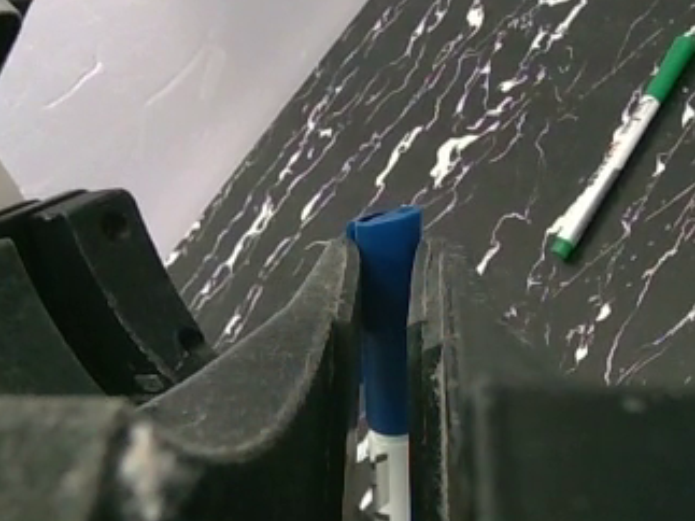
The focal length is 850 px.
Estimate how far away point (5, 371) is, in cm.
15.8
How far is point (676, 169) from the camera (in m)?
0.424
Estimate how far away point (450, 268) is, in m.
0.125
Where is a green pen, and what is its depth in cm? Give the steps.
Position in the image: (629, 132)
Edge pixels: (555, 252), (691, 32)
Size in the image = sqrt((691 - 555)**2 + (252 - 32)**2) = 259 px
True size ~ 14.4 cm
Distance = focal length * true size / size in the image = 850 * 14.4 / 259 = 47.3 cm
